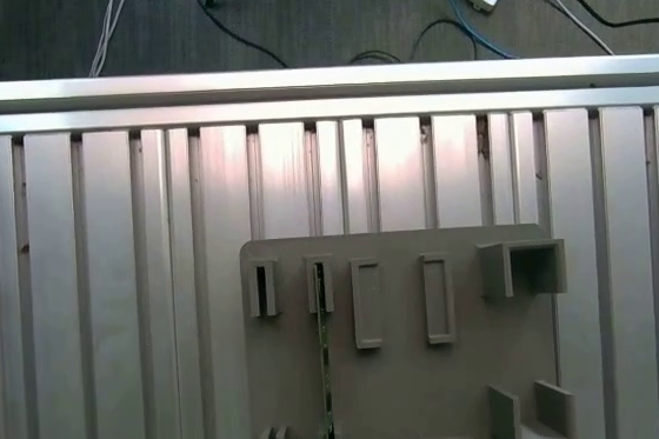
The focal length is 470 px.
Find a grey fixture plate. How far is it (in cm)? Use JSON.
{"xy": [411, 379], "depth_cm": 31.2}
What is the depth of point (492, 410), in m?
0.309
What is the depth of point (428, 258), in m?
0.303
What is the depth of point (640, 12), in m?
1.196
